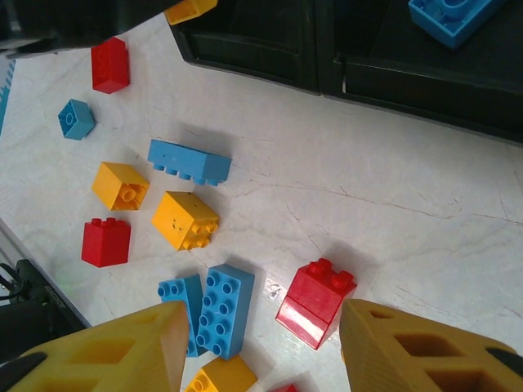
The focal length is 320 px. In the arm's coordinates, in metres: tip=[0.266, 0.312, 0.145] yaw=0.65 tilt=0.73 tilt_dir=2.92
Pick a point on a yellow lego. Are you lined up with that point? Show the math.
Yellow lego: at (120, 187)
Where the gripper would land if it went straight down: (364, 263)
Offset right in the image: about -0.206 m
Offset up in the image: about 0.060 m
Image right, in the arm's axes = (cos(yaw), sin(yaw)) = (cos(0.65), sin(0.65)) = (0.796, 0.605)
Image up, in the arm's axes = (-sin(yaw), cos(yaw)) = (-0.605, 0.796)
Move = offset right * image right + offset up * image up = -0.206 * (0.796, 0.605) + 0.060 * (-0.605, 0.796) = (-0.200, -0.077) m
Goal = tip + move = (0.266, 0.312) + (-0.200, -0.077) = (0.066, 0.235) m
Length of the move = sqrt((-0.200)^2 + (-0.077)^2) = 0.214 m
Lined up (within 0.02 m)? 0.214 >= 0.02, so no
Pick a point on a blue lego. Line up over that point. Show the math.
Blue lego: at (202, 167)
Where the gripper would land if it went straight down: (364, 263)
Offset right in the image: about -0.108 m
Offset up in the image: about 0.068 m
Image right, in the arm's axes = (cos(yaw), sin(yaw)) = (cos(0.65), sin(0.65)) = (0.796, 0.605)
Image up, in the arm's axes = (-sin(yaw), cos(yaw)) = (-0.605, 0.796)
Move = offset right * image right + offset up * image up = -0.108 * (0.796, 0.605) + 0.068 * (-0.605, 0.796) = (-0.127, -0.011) m
Goal = tip + move = (0.266, 0.312) + (-0.127, -0.011) = (0.139, 0.301) m
Length of the move = sqrt((-0.127)^2 + (-0.011)^2) = 0.127 m
Lined up before the move (within 0.02 m)? 0.127 >= 0.02, so no
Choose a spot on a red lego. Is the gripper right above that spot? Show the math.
Red lego: at (106, 238)
Where the gripper would land if it went straight down: (364, 263)
Offset right in the image: about -0.234 m
Offset up in the image: about 0.012 m
Image right, in the arm's axes = (cos(yaw), sin(yaw)) = (cos(0.65), sin(0.65)) = (0.796, 0.605)
Image up, in the arm's axes = (-sin(yaw), cos(yaw)) = (-0.605, 0.796)
Move = offset right * image right + offset up * image up = -0.234 * (0.796, 0.605) + 0.012 * (-0.605, 0.796) = (-0.194, -0.132) m
Goal = tip + move = (0.266, 0.312) + (-0.194, -0.132) = (0.072, 0.180) m
Length of the move = sqrt((-0.194)^2 + (-0.132)^2) = 0.235 m
Lined up (within 0.02 m)? 0.235 >= 0.02, so no
